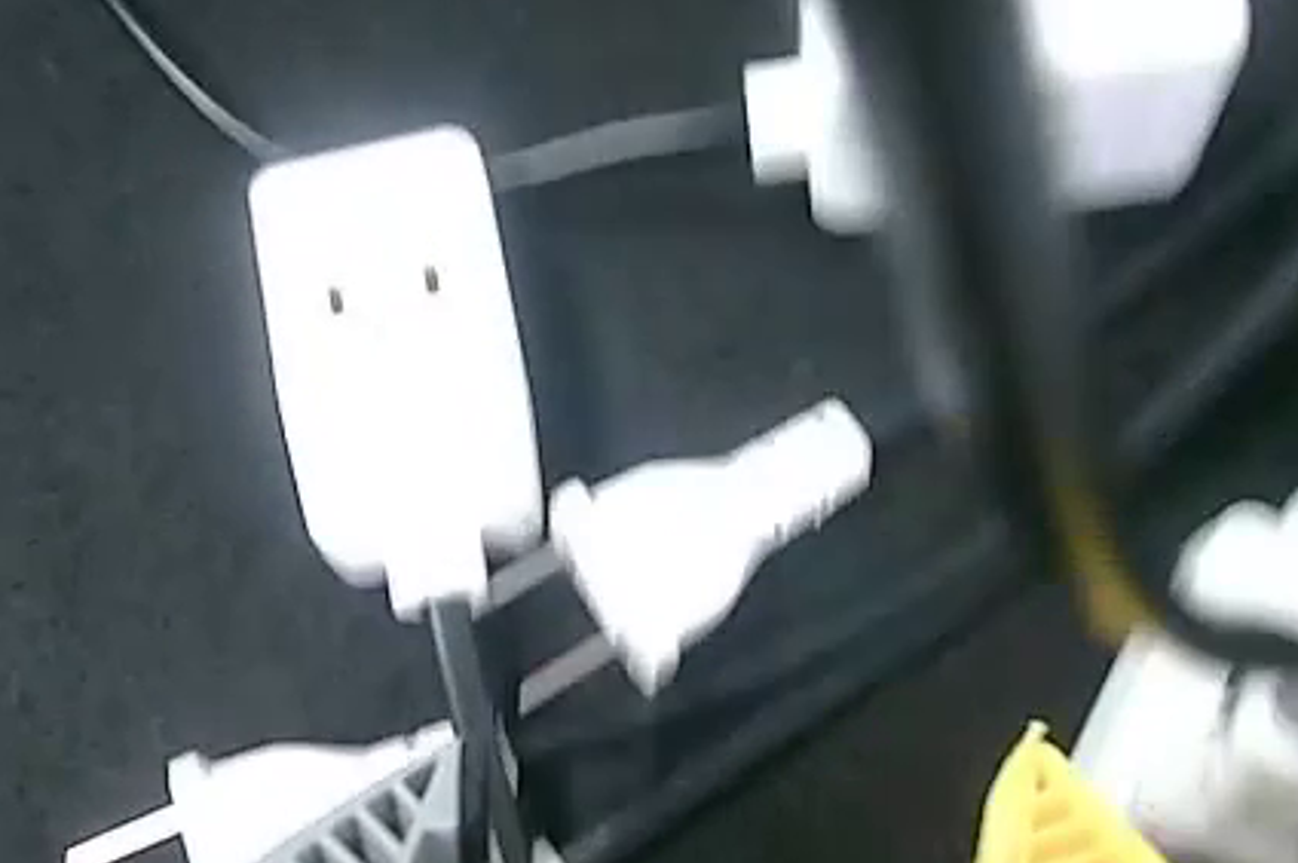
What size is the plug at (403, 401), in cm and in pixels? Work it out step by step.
True size ~ 5.7 cm
Opposite edges: (357, 149), (440, 597)
Apparent size = sqrt((440 - 357)**2 + (597 - 149)**2) = 456 px
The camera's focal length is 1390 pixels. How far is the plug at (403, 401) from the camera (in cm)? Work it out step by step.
Depth = focal length * true size / apparent size = 1390 * 5.7 / 456 = 17.4 cm
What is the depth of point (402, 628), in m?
0.174
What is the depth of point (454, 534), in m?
0.161
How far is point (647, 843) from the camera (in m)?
0.163
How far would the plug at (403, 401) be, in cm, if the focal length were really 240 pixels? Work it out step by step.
Depth = focal length * true size / apparent size = 240 * 5.7 / 456 = 3.0 cm
